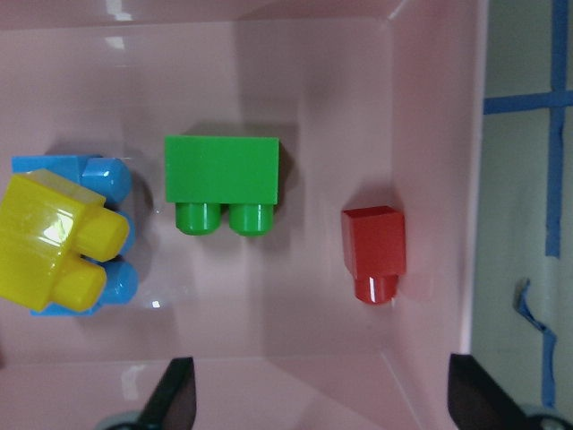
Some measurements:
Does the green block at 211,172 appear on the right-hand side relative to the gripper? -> Nope
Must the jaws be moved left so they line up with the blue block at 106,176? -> Yep
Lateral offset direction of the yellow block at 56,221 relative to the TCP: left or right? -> left
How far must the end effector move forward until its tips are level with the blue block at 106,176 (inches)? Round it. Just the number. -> 4
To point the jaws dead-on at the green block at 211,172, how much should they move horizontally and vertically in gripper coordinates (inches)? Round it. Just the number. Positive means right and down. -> [-2, -3]
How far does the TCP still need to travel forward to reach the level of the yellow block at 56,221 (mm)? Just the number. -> 63
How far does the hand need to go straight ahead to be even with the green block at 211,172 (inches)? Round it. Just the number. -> 3
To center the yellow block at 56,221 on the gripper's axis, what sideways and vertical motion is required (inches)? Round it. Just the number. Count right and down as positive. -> [-5, -2]
